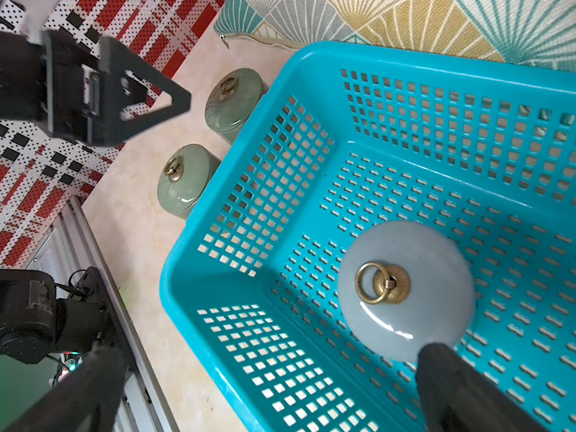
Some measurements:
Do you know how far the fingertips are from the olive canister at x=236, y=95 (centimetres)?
~30.2 centimetres

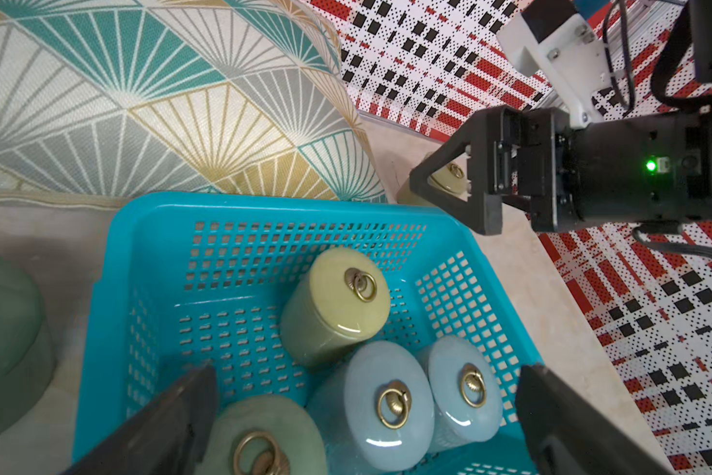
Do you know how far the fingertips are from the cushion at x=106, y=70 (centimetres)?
~24.9 centimetres

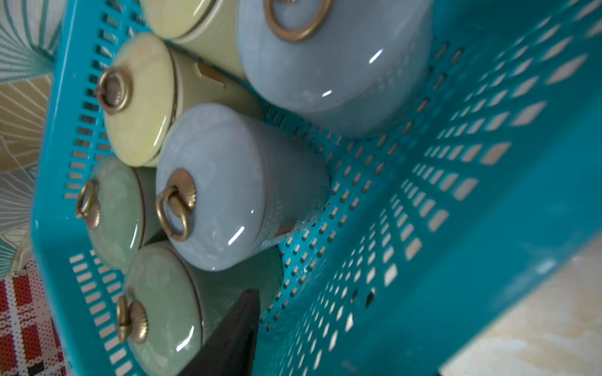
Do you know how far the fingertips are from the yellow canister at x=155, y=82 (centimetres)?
~14.5 centimetres

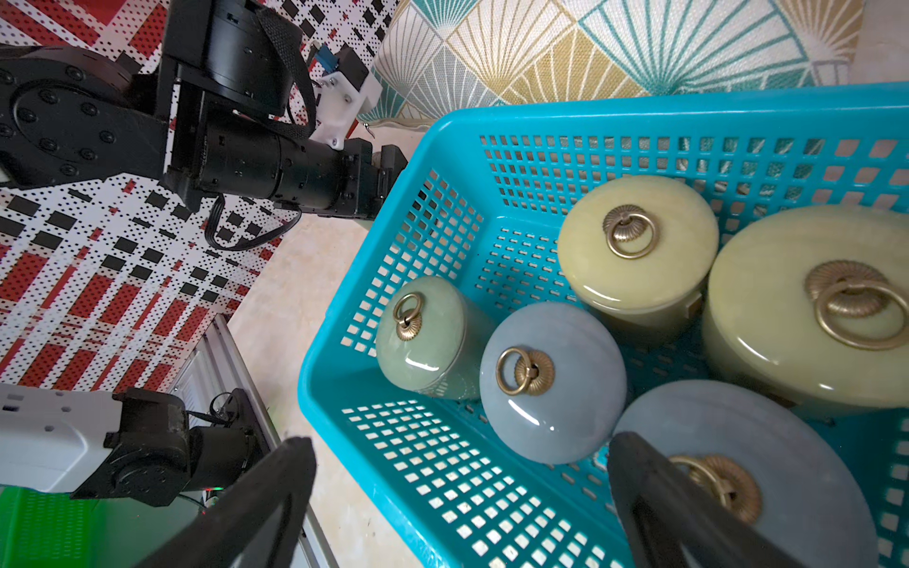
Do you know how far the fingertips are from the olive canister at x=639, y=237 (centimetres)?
~14.2 centimetres

